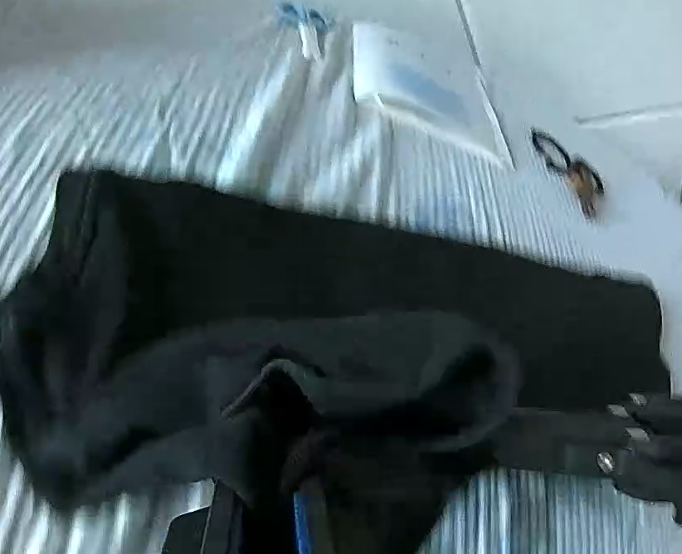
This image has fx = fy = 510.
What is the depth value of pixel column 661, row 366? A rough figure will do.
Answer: Maybe 41 cm.
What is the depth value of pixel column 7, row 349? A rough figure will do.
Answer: Maybe 19 cm.
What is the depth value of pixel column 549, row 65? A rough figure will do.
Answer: Maybe 77 cm.
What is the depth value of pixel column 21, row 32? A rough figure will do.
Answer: Maybe 35 cm.
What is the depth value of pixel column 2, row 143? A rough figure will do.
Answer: Maybe 27 cm.
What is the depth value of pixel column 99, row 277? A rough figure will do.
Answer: Maybe 22 cm.
